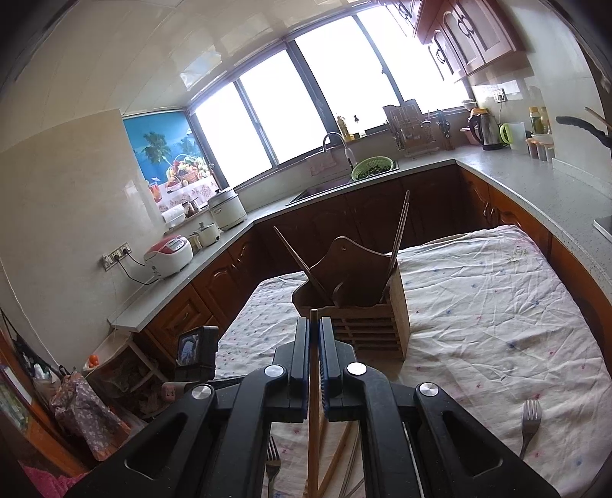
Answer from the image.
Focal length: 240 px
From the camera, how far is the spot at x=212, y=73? I'd say 5.3 ft.
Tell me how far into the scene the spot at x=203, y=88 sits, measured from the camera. It's 5.9 ft away.
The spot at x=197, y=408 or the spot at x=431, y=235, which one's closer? The spot at x=197, y=408 is in front.
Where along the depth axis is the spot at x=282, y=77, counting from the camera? I'd estimate 5.5 ft.
